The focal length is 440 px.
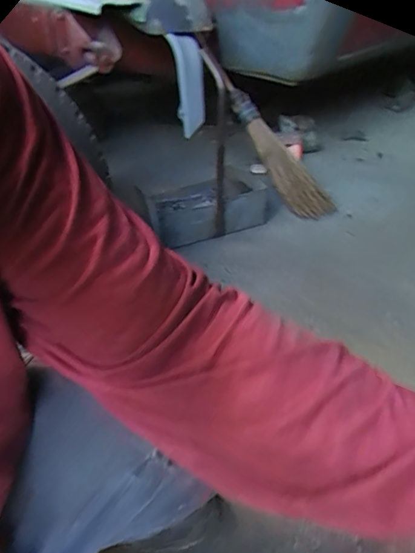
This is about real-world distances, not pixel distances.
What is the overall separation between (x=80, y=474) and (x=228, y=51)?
1.255 meters

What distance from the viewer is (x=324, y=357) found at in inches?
11.03

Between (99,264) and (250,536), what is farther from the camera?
(250,536)

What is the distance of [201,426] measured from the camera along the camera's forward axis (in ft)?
0.962

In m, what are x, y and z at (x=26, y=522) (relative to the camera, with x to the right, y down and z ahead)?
(-0.156, 0.212, 0.375)

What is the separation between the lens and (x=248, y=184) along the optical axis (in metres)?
1.493

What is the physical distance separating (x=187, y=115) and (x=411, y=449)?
3.776 ft

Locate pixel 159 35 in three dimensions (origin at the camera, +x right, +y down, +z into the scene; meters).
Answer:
(-0.126, -0.631, 1.145)

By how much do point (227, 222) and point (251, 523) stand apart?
3.028ft

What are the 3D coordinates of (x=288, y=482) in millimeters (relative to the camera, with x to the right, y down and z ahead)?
(52, 133, 281)

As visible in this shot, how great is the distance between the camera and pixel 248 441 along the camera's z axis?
0.284m

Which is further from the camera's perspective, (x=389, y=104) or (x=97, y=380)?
(x=389, y=104)

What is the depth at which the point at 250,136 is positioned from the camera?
4.764 feet

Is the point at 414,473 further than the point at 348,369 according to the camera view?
No

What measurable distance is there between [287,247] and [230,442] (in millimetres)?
1209

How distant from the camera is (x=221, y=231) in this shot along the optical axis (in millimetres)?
1443

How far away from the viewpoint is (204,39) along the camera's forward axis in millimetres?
1311

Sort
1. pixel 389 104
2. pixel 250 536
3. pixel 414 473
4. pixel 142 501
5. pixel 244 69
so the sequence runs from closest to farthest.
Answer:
pixel 414 473, pixel 142 501, pixel 250 536, pixel 244 69, pixel 389 104

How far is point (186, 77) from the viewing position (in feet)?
3.797

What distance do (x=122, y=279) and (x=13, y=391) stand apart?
0.420ft

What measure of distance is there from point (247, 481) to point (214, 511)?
1.557ft

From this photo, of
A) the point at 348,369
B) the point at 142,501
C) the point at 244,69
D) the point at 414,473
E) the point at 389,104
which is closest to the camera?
the point at 414,473

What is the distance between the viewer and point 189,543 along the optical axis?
69.8 centimetres
